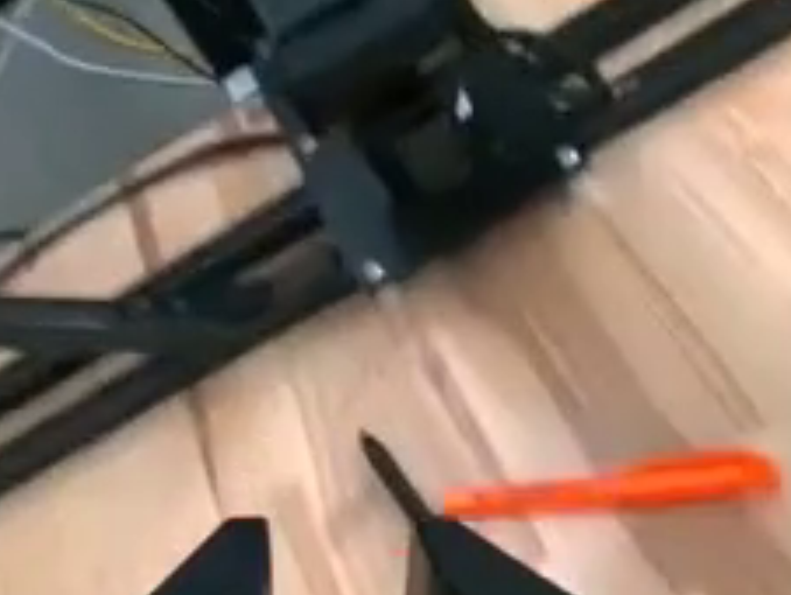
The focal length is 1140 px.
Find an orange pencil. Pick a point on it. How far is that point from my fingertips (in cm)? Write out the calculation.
Where the fingertips would meet: pixel (353, 565), depth ≈ 10.9 cm
Orange pencil: pixel (715, 474), depth ≈ 44.5 cm
Ahead = object depth - fingertip depth = 44.5 - 10.9 = 33.6 cm
Right of the fingertips ≈ 17.5 cm
Down from the fingertips ≈ 2.2 cm
Distance = √(ahead² + right² + down²) = √(33.6² + 17.5² + 2.2²) = 37.9 cm
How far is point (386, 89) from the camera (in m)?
0.524
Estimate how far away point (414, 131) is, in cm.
54.3
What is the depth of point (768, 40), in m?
0.545
